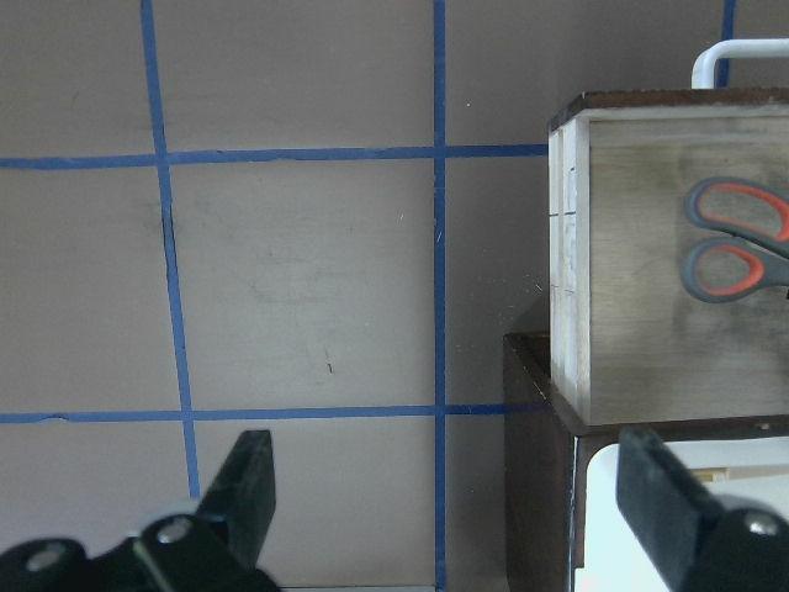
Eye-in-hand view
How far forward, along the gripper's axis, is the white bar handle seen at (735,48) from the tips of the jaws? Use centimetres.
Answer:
Still 22.5 cm.
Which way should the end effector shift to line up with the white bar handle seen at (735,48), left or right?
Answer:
My answer: right.
